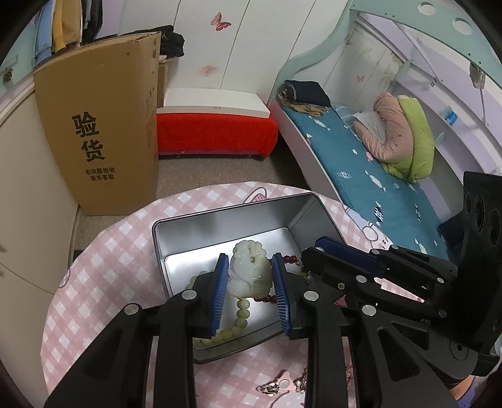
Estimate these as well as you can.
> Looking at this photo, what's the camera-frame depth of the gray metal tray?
16.8 cm
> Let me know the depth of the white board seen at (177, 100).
93.7 cm
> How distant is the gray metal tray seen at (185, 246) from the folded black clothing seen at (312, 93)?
132.7 cm
